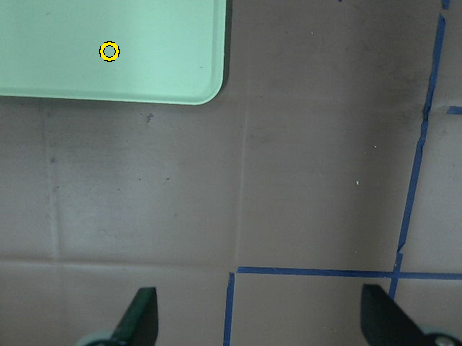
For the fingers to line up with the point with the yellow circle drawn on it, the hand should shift sixteen centimetres to the left.
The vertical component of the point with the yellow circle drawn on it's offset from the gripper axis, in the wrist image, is eighteen centimetres up.
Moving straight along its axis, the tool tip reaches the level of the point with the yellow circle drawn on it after twenty-six centimetres.
